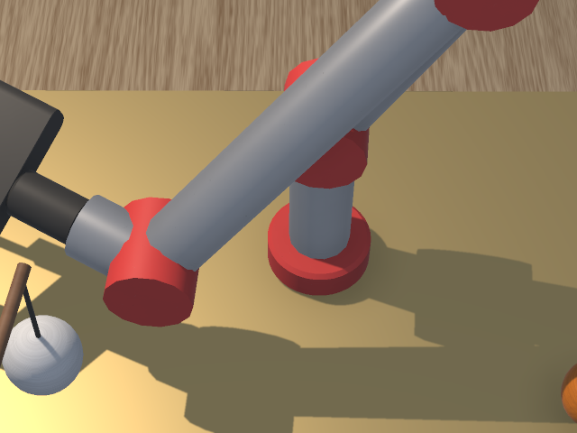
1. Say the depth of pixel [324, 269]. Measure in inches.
45.8in, roughly.
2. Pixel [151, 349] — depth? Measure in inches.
It's 45.3in away.
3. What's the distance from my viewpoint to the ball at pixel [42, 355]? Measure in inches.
Its depth is about 34.1in.
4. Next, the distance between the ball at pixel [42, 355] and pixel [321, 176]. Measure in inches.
It comes to 11.8in.
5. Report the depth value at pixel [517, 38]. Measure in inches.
About 89.9in.
